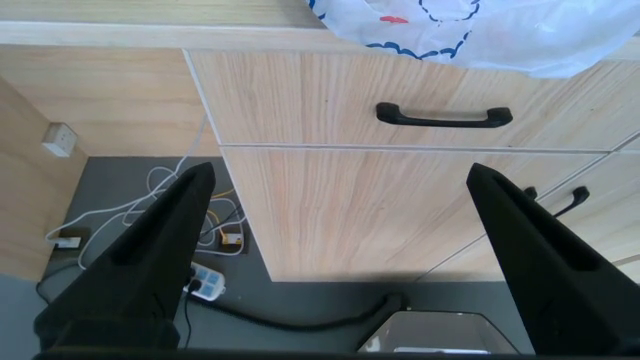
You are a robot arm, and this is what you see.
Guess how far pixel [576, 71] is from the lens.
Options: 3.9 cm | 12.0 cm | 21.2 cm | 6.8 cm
21.2 cm

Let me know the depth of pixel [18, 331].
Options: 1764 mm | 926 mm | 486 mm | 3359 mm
926 mm

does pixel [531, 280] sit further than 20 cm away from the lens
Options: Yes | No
No

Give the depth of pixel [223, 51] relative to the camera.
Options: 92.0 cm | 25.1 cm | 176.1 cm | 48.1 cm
25.1 cm

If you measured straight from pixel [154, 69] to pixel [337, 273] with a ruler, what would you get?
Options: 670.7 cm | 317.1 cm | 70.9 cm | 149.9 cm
70.9 cm

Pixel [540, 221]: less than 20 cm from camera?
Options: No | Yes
Yes

